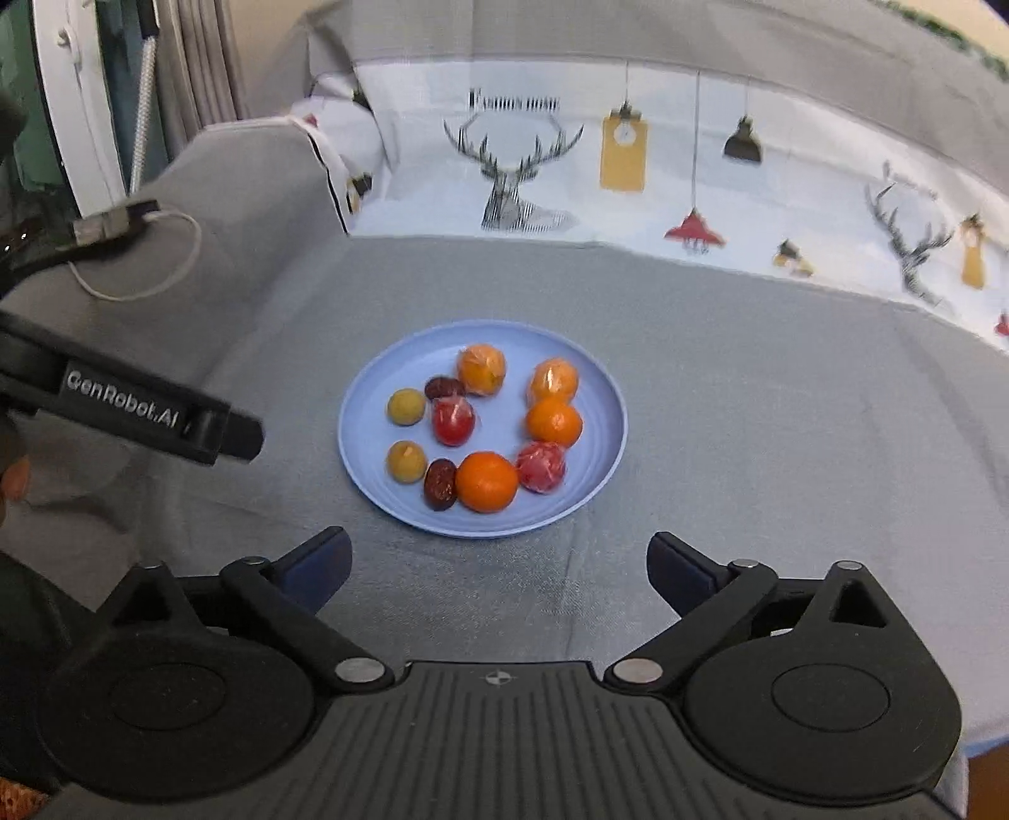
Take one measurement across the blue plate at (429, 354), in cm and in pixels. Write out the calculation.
Physical span ≈ 19.5 cm
Edge pixels: (338, 429), (627, 429)
Span in the image = 627 - 338 = 289 px
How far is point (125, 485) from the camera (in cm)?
27.4
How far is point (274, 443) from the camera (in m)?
0.332
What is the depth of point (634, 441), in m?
0.330
